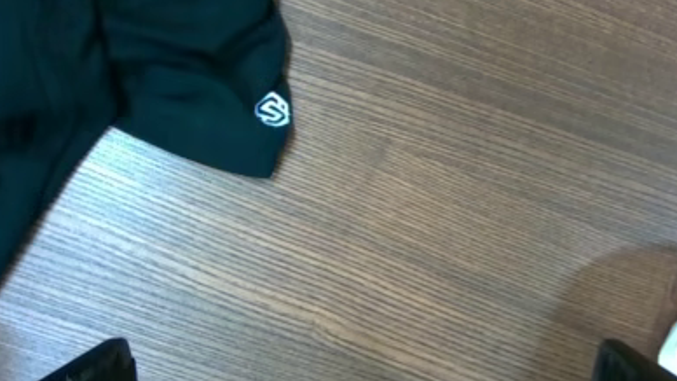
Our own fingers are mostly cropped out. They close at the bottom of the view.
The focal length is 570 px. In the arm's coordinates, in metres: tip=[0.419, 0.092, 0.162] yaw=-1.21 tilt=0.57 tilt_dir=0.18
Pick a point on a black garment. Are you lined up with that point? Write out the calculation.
Black garment: pixel (44, 7)
Where the gripper would land: (323, 277)
Error right in the picture ≈ -0.119 m
Error up in the picture ≈ 0.113 m
Picture right, in the arm's axes = (cos(yaw), sin(yaw)) = (cos(-1.21), sin(-1.21)) = (0.353, -0.936)
Picture up, in the arm's axes = (-sin(yaw), cos(yaw)) = (0.936, 0.353)
Move = error right × picture right + error up × picture up = -0.119 × (0.353, -0.936) + 0.113 × (0.936, 0.353) = (0.064, 0.151) m
Target = tip + move = (0.419, 0.092) + (0.064, 0.151) = (0.483, 0.243) m
Length of the move = √(0.064² + 0.151²) = 0.164 m
Lined up (within 0.02 m)? 0.164 ≥ 0.02, so no
